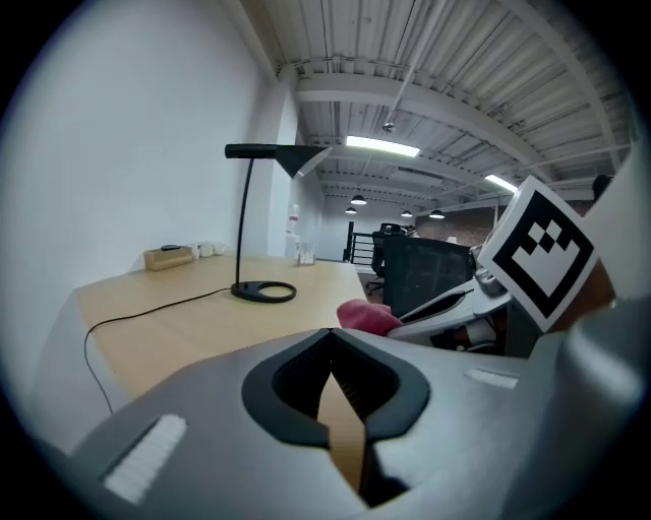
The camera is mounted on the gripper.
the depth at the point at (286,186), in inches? ~64 in
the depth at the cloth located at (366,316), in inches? ~6 in
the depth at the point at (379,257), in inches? ~88 in
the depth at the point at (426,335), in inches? ~4 in
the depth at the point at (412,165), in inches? ~118 in
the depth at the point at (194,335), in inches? ~9 in
